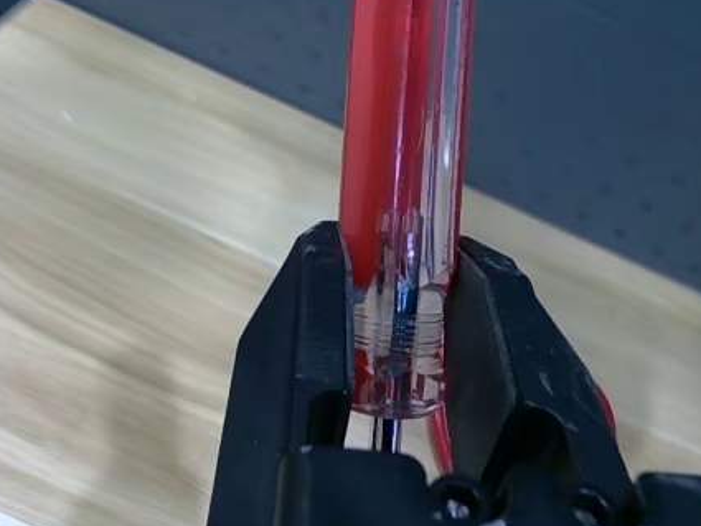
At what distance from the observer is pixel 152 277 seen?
28.4 centimetres

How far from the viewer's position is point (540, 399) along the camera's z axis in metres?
0.084

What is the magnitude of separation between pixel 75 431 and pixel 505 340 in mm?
201

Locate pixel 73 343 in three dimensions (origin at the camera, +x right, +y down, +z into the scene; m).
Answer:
(-0.110, 0.032, 0.262)

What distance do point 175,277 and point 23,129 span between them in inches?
4.41

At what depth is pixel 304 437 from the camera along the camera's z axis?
0.255 feet

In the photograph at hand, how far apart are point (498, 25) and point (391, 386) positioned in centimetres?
21.1

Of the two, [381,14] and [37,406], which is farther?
[37,406]

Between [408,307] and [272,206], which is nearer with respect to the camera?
[408,307]

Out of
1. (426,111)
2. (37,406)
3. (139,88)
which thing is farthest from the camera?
(139,88)

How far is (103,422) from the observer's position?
24.9 centimetres

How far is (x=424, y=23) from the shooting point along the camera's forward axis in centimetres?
11.5

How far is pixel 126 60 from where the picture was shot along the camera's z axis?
0.347 metres

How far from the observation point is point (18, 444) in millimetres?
239

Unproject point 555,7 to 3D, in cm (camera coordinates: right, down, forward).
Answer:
(8.5, -10.6, 26.3)

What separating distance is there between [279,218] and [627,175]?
0.171m

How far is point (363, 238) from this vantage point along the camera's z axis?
0.389 feet
